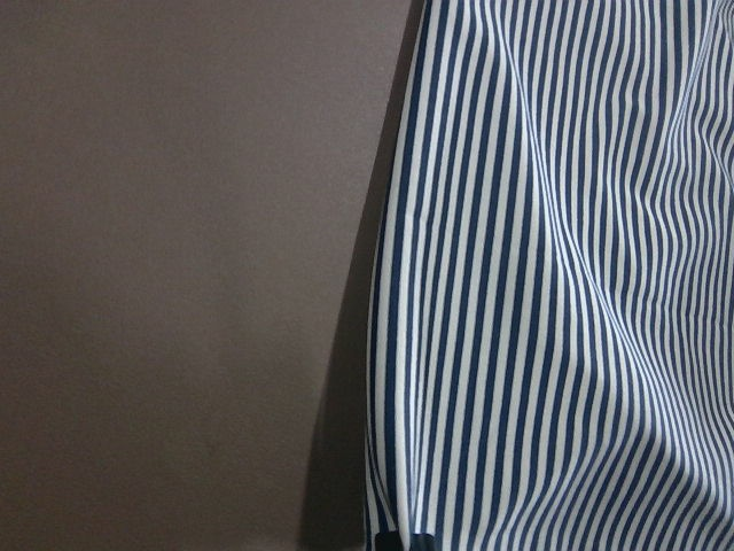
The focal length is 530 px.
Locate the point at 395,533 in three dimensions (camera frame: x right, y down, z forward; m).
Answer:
(0.008, 0.069, 0.146)

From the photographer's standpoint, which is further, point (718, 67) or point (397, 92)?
point (718, 67)

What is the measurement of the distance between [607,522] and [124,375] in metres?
0.18

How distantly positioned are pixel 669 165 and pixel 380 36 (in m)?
0.14

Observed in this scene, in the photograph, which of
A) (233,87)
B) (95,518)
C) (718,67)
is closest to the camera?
(95,518)

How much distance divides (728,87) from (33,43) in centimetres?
30.3

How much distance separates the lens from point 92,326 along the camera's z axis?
0.15 m

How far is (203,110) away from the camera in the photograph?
16.7 cm

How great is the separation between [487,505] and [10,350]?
0.507 feet

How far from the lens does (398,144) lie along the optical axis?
0.19 metres

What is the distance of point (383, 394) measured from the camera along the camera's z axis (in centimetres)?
16.0

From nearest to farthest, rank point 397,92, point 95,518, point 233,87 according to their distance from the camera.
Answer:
point 95,518
point 233,87
point 397,92

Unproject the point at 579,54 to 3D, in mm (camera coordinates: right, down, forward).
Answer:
(92, -97, 231)

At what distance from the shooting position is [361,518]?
174mm

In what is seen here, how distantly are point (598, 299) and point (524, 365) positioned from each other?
45mm

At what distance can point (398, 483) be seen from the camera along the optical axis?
0.15 metres

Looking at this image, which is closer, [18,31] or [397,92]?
[18,31]

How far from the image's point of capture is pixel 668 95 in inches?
9.68

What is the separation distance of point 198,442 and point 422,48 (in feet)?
0.51

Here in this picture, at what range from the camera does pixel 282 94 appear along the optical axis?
178 mm

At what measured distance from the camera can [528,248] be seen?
0.640 feet

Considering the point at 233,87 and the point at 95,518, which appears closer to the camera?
the point at 95,518

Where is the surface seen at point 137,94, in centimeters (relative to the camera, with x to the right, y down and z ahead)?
(-6.9, -5.5, 16.0)
